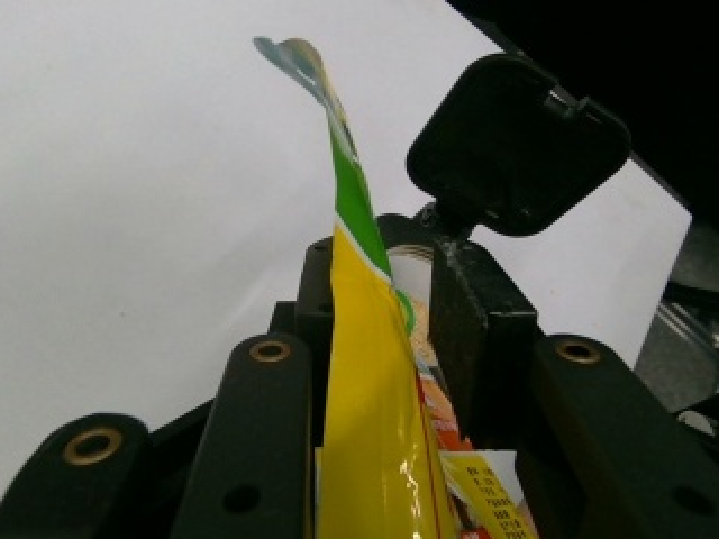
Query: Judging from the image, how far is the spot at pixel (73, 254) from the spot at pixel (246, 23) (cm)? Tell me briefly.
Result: Straight-line distance, the spot at pixel (73, 254) to the spot at pixel (246, 23): 20.3cm.
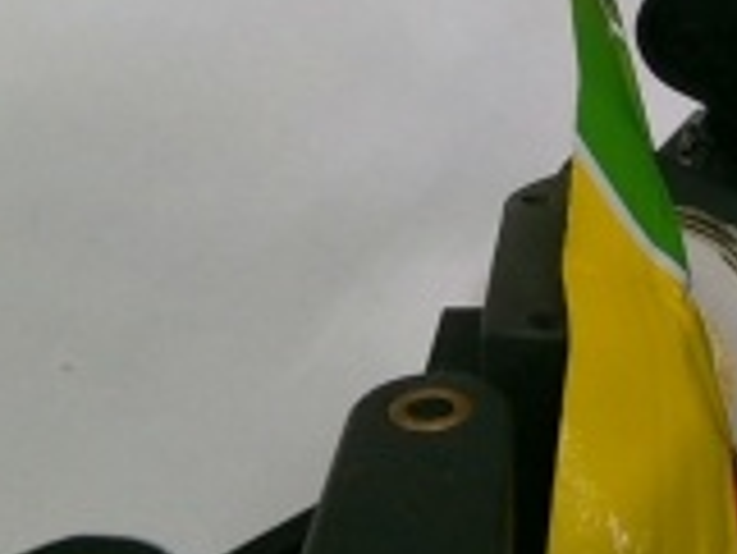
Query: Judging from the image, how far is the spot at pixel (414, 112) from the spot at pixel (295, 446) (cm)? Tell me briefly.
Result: Straight-line distance, the spot at pixel (414, 112) to the spot at pixel (295, 446): 10.4cm.
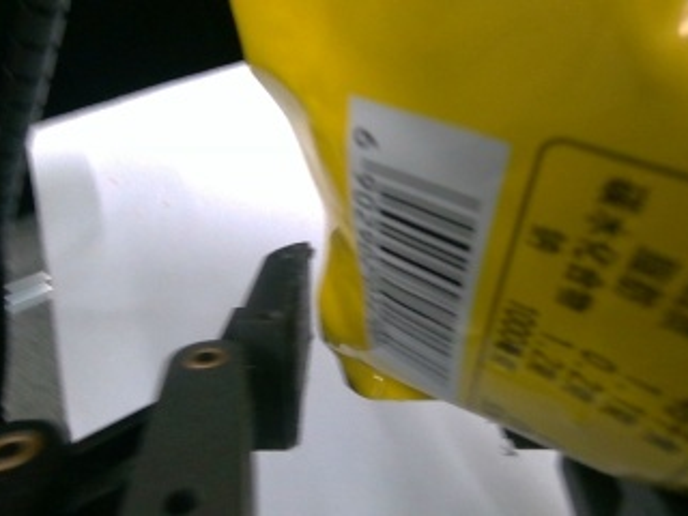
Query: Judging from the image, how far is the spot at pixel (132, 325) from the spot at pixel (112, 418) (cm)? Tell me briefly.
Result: Straight-line distance, the spot at pixel (132, 325) to the spot at pixel (112, 418): 4.4cm.
